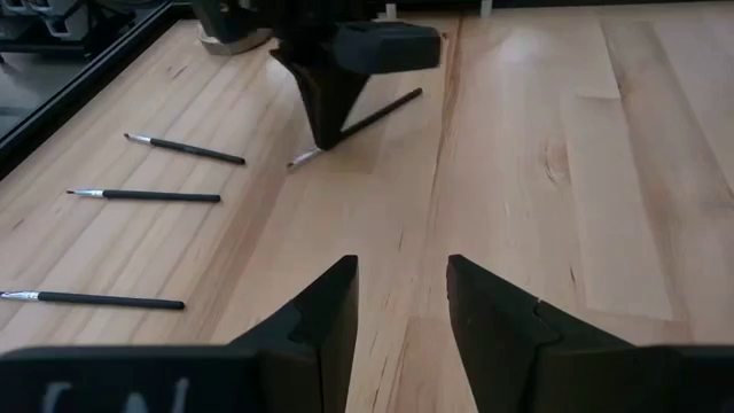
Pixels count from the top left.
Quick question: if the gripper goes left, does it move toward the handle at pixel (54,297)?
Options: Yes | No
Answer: Yes
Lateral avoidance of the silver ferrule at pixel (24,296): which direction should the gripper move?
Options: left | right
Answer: right
